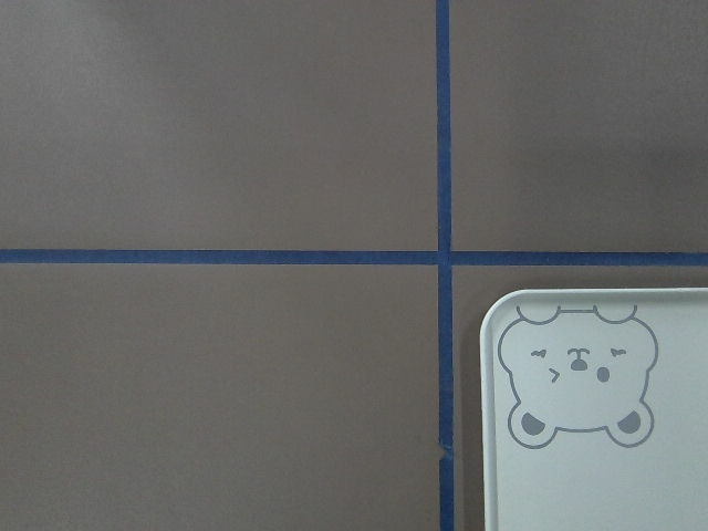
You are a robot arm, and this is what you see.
Query: the depth at the surface at x=324, y=294 in cm? No need to be exact. Say it as you would aloud.
Result: thirty-seven centimetres
Query: More than 80 centimetres between the camera and the surface at x=538, y=58? True or false?
Result: false
Query: Guess how far the surface at x=555, y=404 is from the lens. I need it in cm. No need to be exact. Say it as you would aloud.
Result: thirty-six centimetres
Query: At what distance from the camera does the surface at x=4, y=492 appear in cm? No need to be exact. Say it as you would aloud.
Result: thirty-six centimetres
Query: Report the depth value at the surface at x=54, y=229. I need it in cm. No need to be exact. Say it as you would aloud.
Result: thirty-seven centimetres
Query: What distance is the surface at x=378, y=194 from the camera at in cm? No need to be exact. Say it as you would aloud.
Result: thirty-seven centimetres
Query: what is distance of the surface at x=337, y=389 to the camera
I need it in cm. No need to be exact. Say it as you would aloud.
Result: thirty-six centimetres
Query: Estimate how far the surface at x=378, y=194 lies from the surface at x=538, y=58 in the physical scene. I need it in cm. No need to be exact. Say it as you would aloud.
Result: sixteen centimetres
